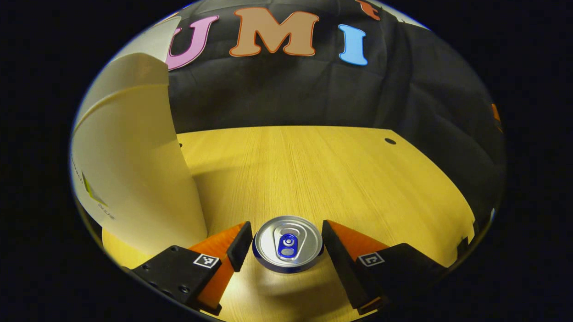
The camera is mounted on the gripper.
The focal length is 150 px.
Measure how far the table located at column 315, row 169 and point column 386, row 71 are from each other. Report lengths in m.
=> About 0.662 m, straight-line.
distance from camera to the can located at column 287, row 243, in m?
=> 0.109 m from the camera.
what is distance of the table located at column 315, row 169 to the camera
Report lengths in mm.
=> The camera is 351 mm from the table located at column 315, row 169.
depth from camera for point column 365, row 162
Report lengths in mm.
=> Point column 365, row 162 sits about 379 mm away.
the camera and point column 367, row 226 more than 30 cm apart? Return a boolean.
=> false
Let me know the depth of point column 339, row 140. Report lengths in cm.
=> Roughly 49.6 cm from the viewpoint.
